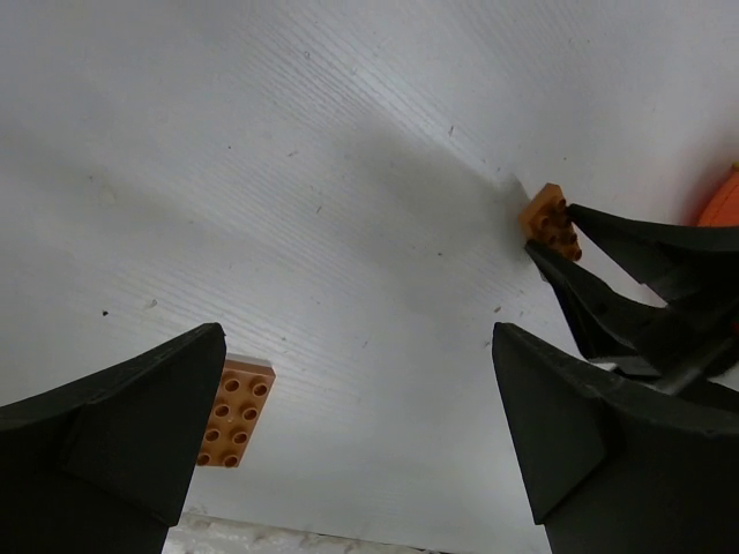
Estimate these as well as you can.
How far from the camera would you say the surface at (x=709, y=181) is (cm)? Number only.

37.3

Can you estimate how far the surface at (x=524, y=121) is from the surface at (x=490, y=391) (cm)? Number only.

19.7

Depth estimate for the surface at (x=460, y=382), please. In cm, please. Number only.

33.1

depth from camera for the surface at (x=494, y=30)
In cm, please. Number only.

24.4

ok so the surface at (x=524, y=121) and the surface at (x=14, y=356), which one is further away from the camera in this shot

surface at (x=524, y=121)

